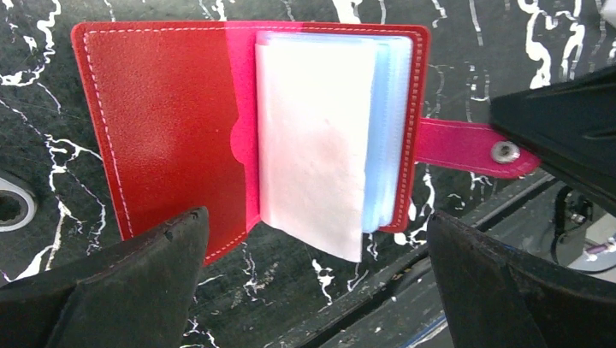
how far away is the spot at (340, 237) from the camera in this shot The depth is 16.7 cm.
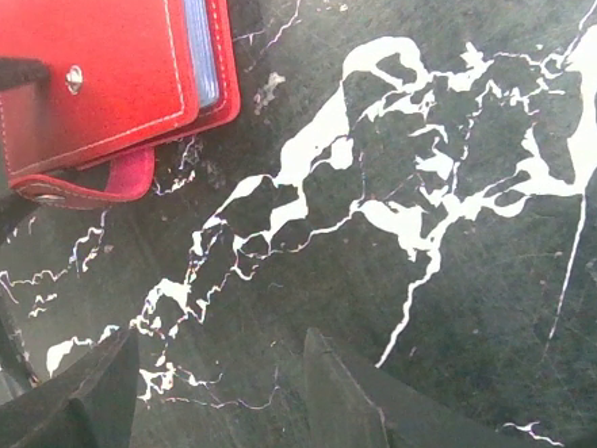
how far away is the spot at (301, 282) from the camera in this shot The depth is 16.8 cm.
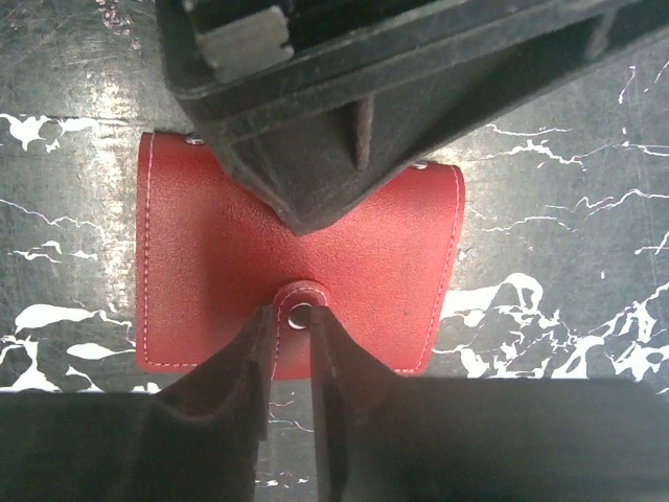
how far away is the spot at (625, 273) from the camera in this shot The depth is 20.4 cm.
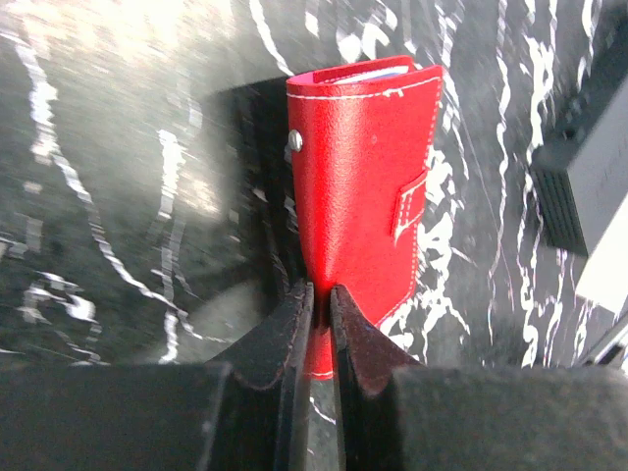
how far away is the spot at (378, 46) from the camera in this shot The depth is 17.0 cm.
